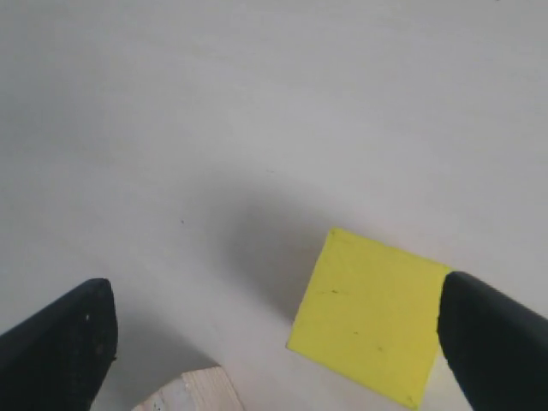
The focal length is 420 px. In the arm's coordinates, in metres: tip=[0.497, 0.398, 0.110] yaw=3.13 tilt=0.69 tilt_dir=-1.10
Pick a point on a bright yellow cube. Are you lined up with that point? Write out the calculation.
Bright yellow cube: pixel (371, 326)
Where the gripper would land if lowered straight down: (333, 302)
Error right in the image ≈ 0.016 m
Error up in the image ≈ -0.010 m
Image right, in the arm's axes = (cos(yaw), sin(yaw)) = (cos(3.13), sin(3.13)) = (-1.000, 0.012)
Image up, in the arm's axes = (-sin(yaw), cos(yaw)) = (-0.012, -1.000)
Move = error right × image right + error up × image up = 0.016 × (-1.000, 0.012) + (-0.010) × (-0.012, -1.000) = (-0.016, 0.010) m
Goal = tip + move = (0.497, 0.398) + (-0.016, 0.010) = (0.481, 0.408) m
Distance to move = √((-0.016)² + 0.010²) = 0.019 m
Lined up (within 0.02 m)? 0.019 < 0.02, so yes
